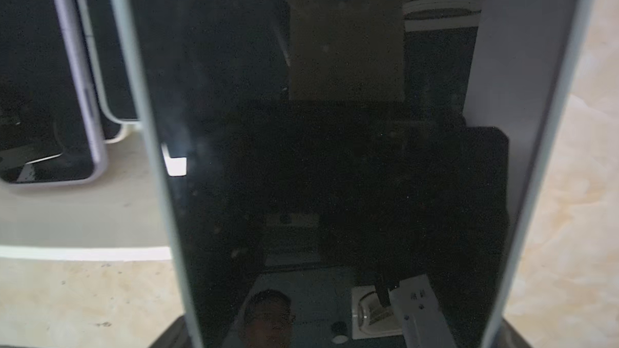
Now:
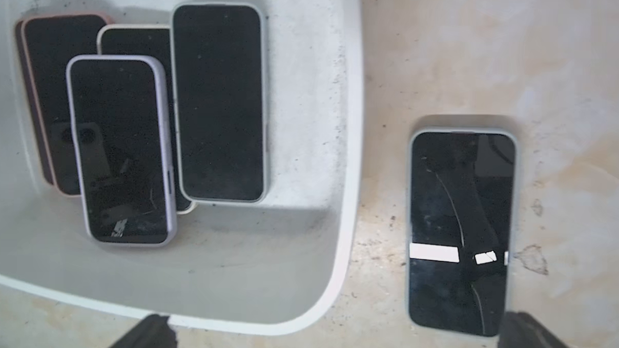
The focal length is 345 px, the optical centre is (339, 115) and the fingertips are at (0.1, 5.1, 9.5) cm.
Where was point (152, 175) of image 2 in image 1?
[61, 99]
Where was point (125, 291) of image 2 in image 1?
[49, 234]
